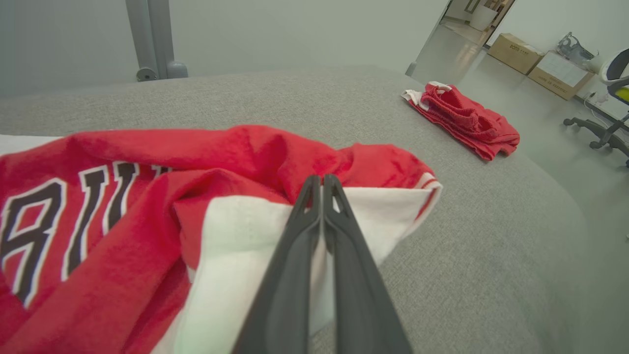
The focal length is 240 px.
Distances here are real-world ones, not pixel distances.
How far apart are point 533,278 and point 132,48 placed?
0.64 meters

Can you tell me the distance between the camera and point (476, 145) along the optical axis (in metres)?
0.33

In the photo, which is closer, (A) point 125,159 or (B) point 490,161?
(A) point 125,159

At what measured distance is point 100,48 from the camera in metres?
0.38

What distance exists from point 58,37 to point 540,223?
707mm

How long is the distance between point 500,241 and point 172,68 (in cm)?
58.7

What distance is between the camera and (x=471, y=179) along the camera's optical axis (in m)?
0.29

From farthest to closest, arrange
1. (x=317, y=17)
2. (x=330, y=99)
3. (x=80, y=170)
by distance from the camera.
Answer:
(x=317, y=17)
(x=330, y=99)
(x=80, y=170)

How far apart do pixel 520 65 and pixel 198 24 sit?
10.861 feet

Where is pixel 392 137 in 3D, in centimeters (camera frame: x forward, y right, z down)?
(29.9, 9.8, -3.9)

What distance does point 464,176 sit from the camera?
290mm

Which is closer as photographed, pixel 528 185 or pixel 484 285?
pixel 484 285

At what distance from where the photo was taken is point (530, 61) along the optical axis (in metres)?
2.39

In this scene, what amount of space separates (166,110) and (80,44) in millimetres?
310

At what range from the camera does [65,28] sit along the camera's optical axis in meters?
0.33

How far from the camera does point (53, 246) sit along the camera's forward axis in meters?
0.12

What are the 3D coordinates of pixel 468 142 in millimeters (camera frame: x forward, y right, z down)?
(342, 222, -38)

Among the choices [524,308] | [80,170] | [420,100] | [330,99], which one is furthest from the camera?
[420,100]

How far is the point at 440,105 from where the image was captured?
0.36m

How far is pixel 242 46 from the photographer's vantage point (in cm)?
54.5

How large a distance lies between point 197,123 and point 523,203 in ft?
1.26

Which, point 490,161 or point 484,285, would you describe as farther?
point 490,161

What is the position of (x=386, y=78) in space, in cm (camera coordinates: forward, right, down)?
(44.3, 13.4, -16.7)
